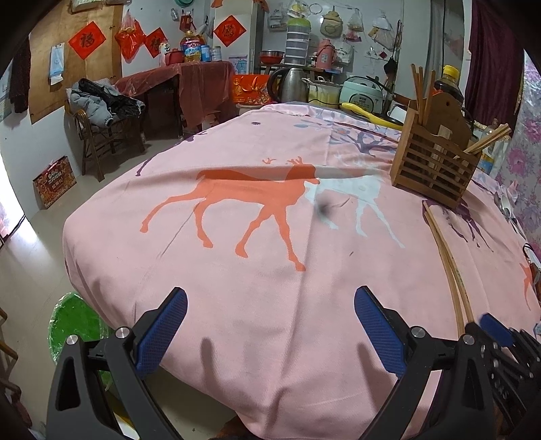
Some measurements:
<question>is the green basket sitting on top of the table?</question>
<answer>No, the green basket is down on the floor.</answer>
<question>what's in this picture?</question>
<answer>A wrist-camera view of a room with a large table under a pink patterned cloth, a wooden container of sticks on top, and black gripper fingers at the bottom edge.</answer>
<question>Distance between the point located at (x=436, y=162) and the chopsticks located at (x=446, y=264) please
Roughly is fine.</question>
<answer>They're about 173 millimeters apart.</answer>
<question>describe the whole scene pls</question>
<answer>A big table with a pink cloth showing orange and pale blue animal figures fills most of the view, with a wooden container of sticks near its right side and kitchen items at the far end. Red diamond-shaped decorations hang on the back wall, and a chair with dark clothing on it and a green basket on the floor are off to the left. Black robotic fingers show along the bottom and right, with a pair of thin sticks by the right-hand ones.</answer>
